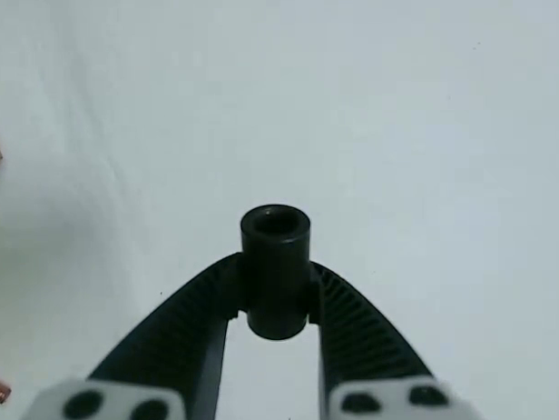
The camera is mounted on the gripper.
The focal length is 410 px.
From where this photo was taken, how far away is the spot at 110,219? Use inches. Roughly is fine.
10 inches

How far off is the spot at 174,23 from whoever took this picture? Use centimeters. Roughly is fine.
27 centimeters

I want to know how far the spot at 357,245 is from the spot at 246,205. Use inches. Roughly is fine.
3 inches

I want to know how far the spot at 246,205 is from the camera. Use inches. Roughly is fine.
10 inches

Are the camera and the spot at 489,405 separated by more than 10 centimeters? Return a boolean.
True

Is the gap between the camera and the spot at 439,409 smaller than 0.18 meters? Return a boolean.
True

